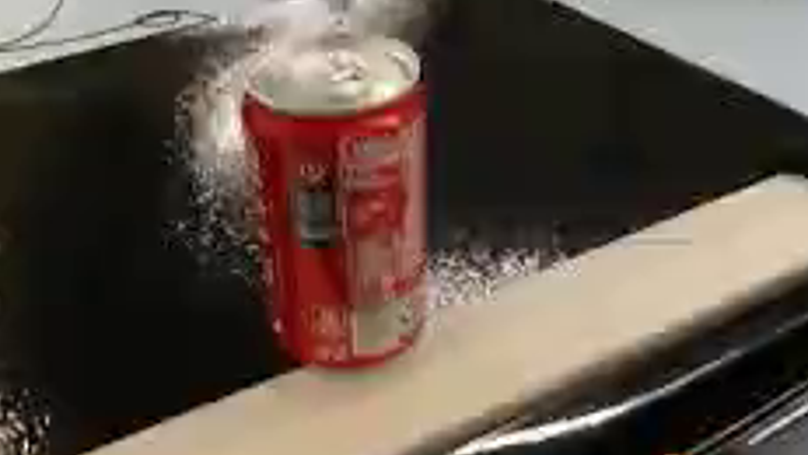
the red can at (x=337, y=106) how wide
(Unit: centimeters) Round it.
5 cm
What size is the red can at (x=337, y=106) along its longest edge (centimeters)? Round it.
11 cm
